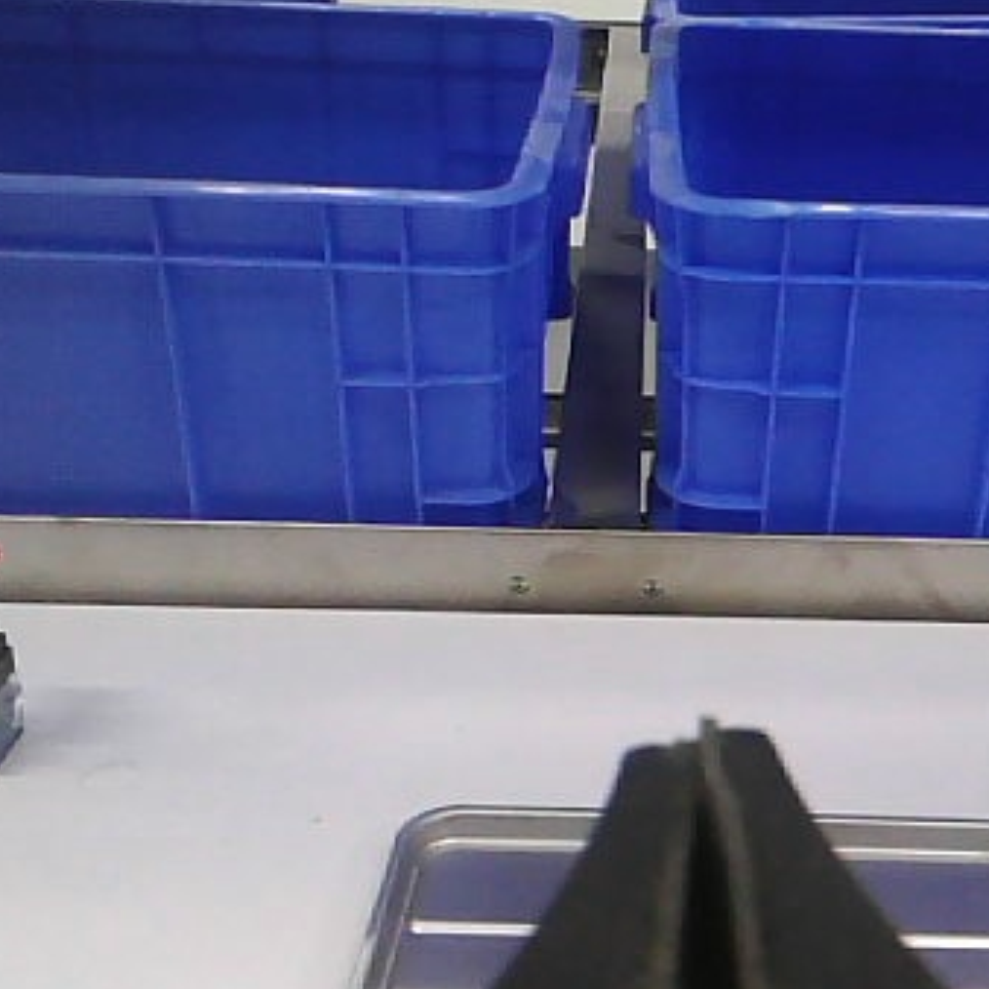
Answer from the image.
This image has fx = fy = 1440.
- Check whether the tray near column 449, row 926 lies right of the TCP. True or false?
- False
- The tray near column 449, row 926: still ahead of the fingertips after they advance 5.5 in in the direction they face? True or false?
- True
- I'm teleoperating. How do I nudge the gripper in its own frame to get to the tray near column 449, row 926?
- Left by 2.7 in, down by 8.0 in, forward by 9.6 in
